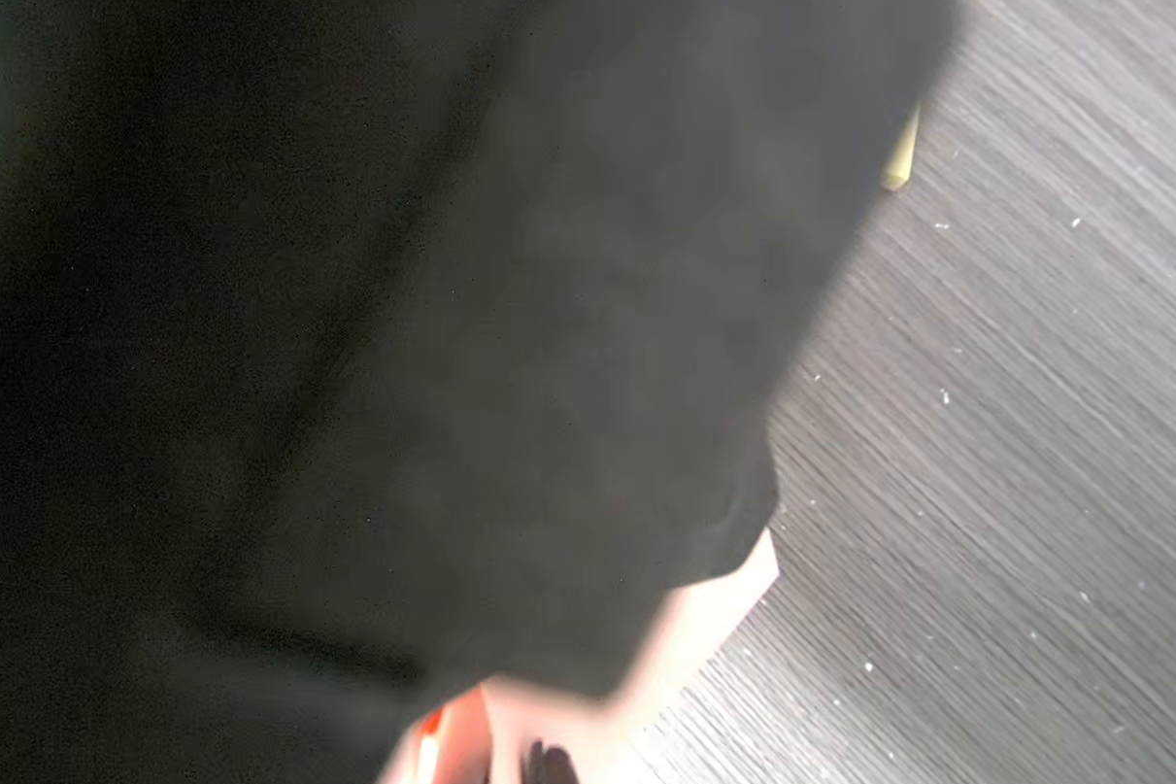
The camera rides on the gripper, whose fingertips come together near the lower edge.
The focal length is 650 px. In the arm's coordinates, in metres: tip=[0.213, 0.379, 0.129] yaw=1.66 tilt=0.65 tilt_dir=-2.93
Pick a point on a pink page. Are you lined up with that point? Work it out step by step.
Pink page: pixel (507, 778)
Spot straight below the gripper: (574, 648)
Offset right in the image: about -0.003 m
Offset up in the image: about 0.005 m (measured in the arm's xy plane; from this camera angle, the point appears below the landing spot)
Image right, in the arm's axes = (cos(yaw), sin(yaw)) = (cos(1.66), sin(1.66)) = (-0.089, 0.996)
Image up, in the arm's axes = (-sin(yaw), cos(yaw)) = (-0.996, -0.089)
Move = offset right * image right + offset up * image up = -0.003 * (-0.089, 0.996) + 0.005 * (-0.996, -0.089) = (-0.005, -0.003) m
Target = tip + move = (0.213, 0.379) + (-0.005, -0.003) = (0.208, 0.376) m
Length of the move = sqrt((-0.005)^2 + (-0.003)^2) = 0.006 m
Lined up (within 0.02 m)? 0.006 < 0.02, so yes
